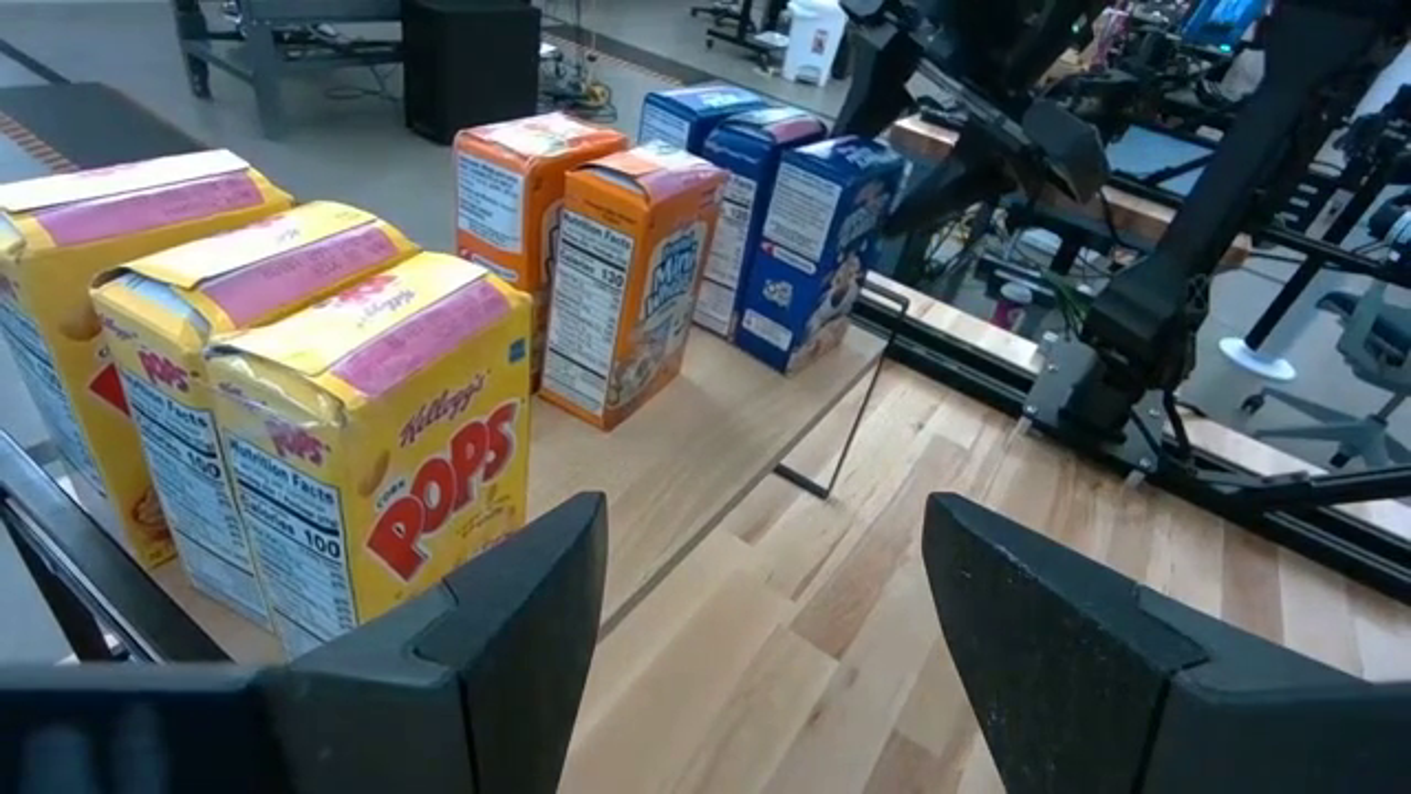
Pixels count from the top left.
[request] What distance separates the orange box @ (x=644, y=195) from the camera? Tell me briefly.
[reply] Looks like 28.3cm.
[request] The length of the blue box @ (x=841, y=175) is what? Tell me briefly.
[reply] Around 13.1cm, longest side.
